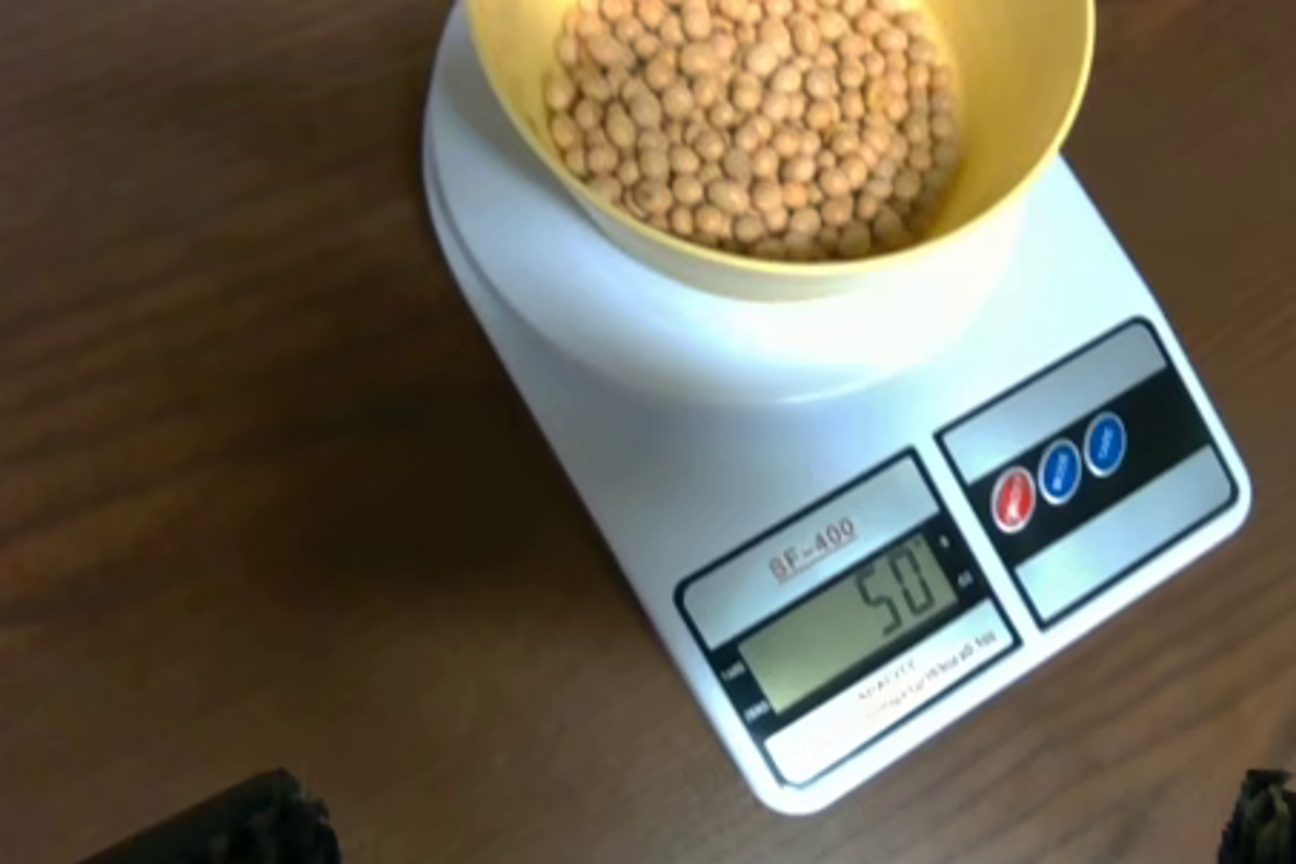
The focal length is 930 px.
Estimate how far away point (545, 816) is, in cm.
21.9
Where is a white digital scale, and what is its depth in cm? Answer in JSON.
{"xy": [899, 470], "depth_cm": 22.3}
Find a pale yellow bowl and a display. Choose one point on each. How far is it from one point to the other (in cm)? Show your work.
Pale yellow bowl: at (1034, 44), depth ≈ 19.2 cm
Display: at (894, 596), depth ≈ 22.0 cm
Offset across the image ≈ 12.0 cm
Depth offset = 22.0 - 19.2 = 2.8 cm
Distance = √(offset across the image² + depth offset²) = √(12.0² + 2.8²) = 12.3 cm
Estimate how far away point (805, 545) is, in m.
0.217
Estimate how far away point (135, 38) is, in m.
0.239
